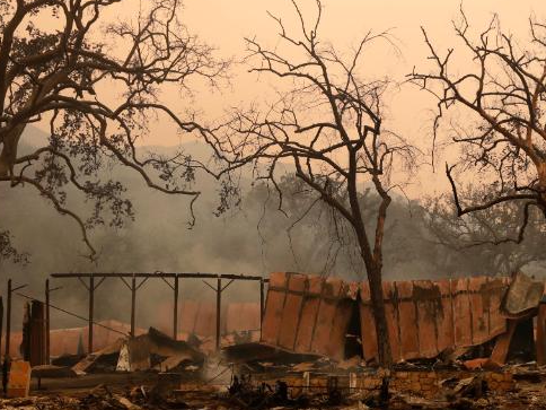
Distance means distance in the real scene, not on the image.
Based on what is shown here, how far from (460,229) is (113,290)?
89.8 ft

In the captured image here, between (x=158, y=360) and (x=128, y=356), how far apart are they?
4.50ft

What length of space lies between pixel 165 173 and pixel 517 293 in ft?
32.6

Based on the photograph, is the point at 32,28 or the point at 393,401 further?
the point at 32,28

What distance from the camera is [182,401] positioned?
638 inches

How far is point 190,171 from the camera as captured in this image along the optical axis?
2470 cm

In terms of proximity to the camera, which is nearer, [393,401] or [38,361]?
[393,401]

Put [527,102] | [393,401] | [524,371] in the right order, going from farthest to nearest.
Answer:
[527,102]
[524,371]
[393,401]

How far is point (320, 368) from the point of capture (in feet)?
81.7

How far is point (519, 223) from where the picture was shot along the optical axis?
6396cm

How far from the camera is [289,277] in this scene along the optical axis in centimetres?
2734

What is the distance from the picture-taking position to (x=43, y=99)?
2124 centimetres

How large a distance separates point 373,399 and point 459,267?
2223 inches

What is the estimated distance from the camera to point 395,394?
652 inches

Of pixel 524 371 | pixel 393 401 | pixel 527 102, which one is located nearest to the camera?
pixel 393 401

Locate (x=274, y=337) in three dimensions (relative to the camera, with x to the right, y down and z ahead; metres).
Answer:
(0.05, 3.79, 27.00)

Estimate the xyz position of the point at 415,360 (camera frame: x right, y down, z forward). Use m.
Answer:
(3.95, 4.31, 26.01)

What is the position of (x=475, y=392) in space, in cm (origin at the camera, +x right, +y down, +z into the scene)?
(360, 333, 1668)

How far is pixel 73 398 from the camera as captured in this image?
1699 centimetres

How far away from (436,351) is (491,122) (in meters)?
6.46

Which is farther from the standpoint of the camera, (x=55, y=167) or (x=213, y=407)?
(x=55, y=167)

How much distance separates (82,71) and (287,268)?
175 ft

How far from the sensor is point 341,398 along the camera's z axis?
16058 millimetres
